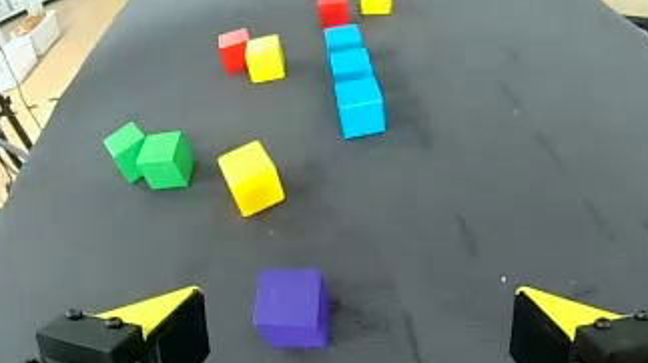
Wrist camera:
Would an on-camera flash light the green cube at pixel (167, 161) more strongly than the purple cube at pixel (291, 301)?
no
After mirroring the image left-to-right, which would appear higher, the red cube at pixel (233, 41) or the purple cube at pixel (291, 301)?
the red cube
Suppose a sheet of paper hides the photo's right half. Would most of the green cube at pixel (167, 161) be hidden?
no
If I exchange the positions of the purple cube at pixel (291, 301) and the green cube at pixel (167, 161), which way does the purple cube at pixel (291, 301) travel in this photo, left or right?
left
